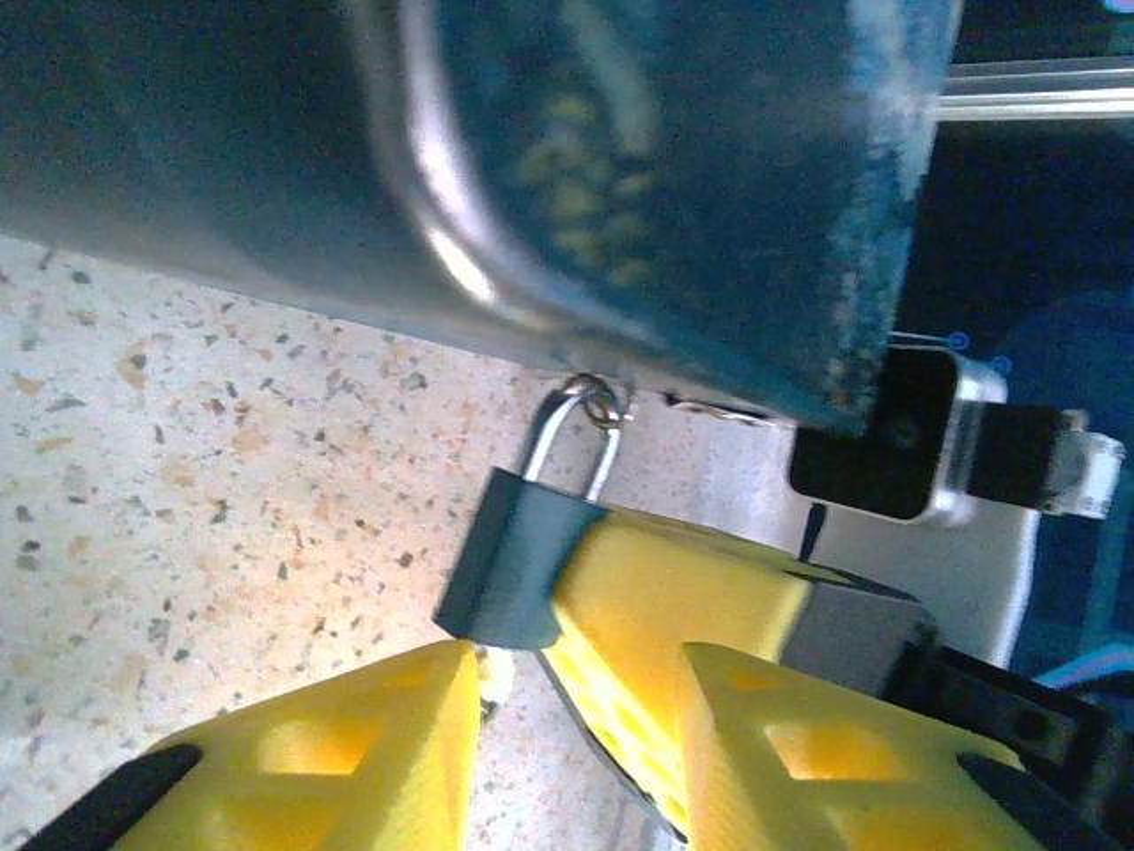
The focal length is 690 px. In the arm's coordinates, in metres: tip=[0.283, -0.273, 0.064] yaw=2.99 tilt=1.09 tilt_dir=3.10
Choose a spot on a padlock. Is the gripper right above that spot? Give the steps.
Padlock: pixel (514, 564)
Where the gripper would land: (299, 572)
Error right in the image ~ 0.011 m
Error up in the image ~ 0.007 m
Image right, in the arm's axes = (cos(yaw), sin(yaw)) = (cos(2.99), sin(2.99)) = (-0.989, 0.151)
Image up, in the arm's axes = (-sin(yaw), cos(yaw)) = (-0.151, -0.989)
Move = error right * image right + error up * image up = 0.011 * (-0.989, 0.151) + 0.007 * (-0.151, -0.989) = (-0.012, -0.005) m
Target = tip + move = (0.283, -0.273) + (-0.012, -0.005) = (0.271, -0.278) m
Distance to move = sqrt((-0.012)**2 + (-0.005)**2) = 0.013 m
Lined up (within 0.02 m)? 0.013 < 0.02, so yes
